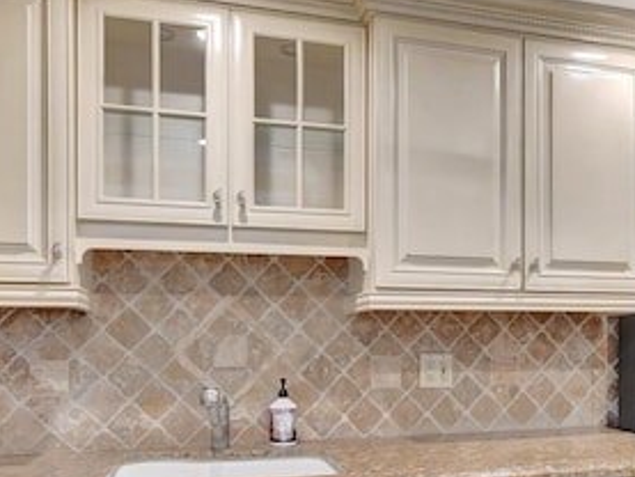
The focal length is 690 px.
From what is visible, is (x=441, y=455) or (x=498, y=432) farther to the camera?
(x=498, y=432)

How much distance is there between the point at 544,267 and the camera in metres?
2.03

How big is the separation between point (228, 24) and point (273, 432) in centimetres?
117

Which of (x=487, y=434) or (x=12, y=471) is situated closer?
(x=12, y=471)

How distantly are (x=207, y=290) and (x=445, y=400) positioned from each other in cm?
85

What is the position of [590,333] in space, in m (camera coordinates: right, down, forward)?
(1.00, 0.34, 2.36)

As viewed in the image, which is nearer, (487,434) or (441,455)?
(441,455)

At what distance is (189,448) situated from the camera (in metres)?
2.09

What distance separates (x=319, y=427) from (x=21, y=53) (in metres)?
1.29

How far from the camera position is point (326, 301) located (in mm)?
2230

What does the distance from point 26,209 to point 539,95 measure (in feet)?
4.75

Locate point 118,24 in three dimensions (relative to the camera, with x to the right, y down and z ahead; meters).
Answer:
(-0.50, -0.55, 2.02)

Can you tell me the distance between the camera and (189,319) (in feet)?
7.11

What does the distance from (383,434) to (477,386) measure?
37cm

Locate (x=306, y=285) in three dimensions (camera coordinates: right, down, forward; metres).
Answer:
(-0.02, 0.16, 2.23)

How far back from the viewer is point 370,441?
7.04 ft

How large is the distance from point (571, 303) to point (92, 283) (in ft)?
4.68

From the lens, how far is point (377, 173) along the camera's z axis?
1.99 metres

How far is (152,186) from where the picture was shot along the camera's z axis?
1.96 metres

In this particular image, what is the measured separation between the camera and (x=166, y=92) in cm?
202

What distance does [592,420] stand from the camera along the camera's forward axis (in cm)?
232
